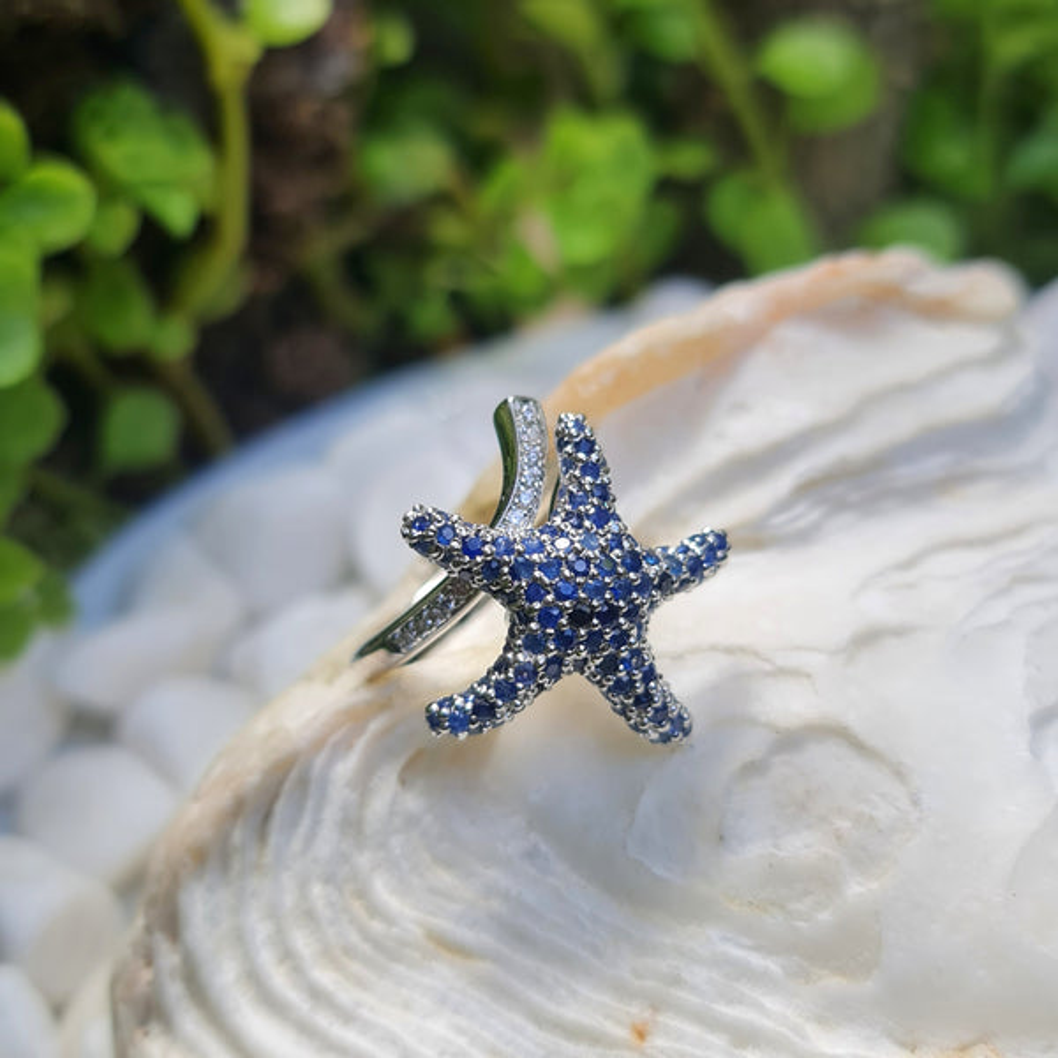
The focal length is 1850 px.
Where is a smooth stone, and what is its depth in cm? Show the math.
Location: (143, 653)
Edge pixels: (59, 688), (240, 610)
Apparent span = sqrt((240 - 59)^2 + (688 - 610)^2) = 197 px
Physical span ≈ 1.8 cm
Depth = focal length * physical span / apparent span = 1850 * 1.8 / 197 = 16.9 cm
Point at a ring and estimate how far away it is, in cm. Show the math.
Location: (552, 584)
Edge pixels: (496, 411), (648, 739)
Apparent span = sqrt((648 - 496)^2 + (739 - 411)^2) = 362 px
Physical span ≈ 2.5 cm
Depth = focal length * physical span / apparent span = 1850 * 2.5 / 362 = 12.8 cm
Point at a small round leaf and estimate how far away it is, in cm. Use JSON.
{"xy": [138, 431], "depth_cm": 18.5}
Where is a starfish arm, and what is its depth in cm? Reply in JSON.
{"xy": [494, 692], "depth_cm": 12.6}
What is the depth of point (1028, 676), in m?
0.130
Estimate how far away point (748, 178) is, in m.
0.203
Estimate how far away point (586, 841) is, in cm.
12.8
